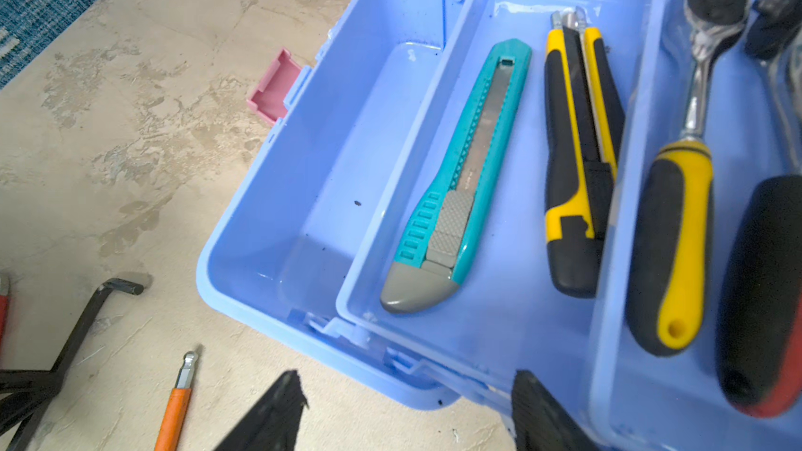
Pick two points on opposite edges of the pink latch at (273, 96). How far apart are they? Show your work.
True size: about 4.8 cm
Endpoints: (261, 116), (296, 62)
Size in pixels = sqrt((296 - 261)^2 + (116 - 62)^2) = 64 px
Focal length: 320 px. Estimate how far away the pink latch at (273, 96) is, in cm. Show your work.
Depth = focal length * true size / size in pixels = 320 * 4.8 / 64 = 24.0 cm
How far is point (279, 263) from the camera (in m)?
0.23
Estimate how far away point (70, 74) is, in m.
0.39
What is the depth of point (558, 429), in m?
0.07
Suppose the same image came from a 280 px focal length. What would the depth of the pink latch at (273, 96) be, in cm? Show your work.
Depth = focal length * true size / size in pixels = 280 * 4.8 / 64 = 21.0 cm
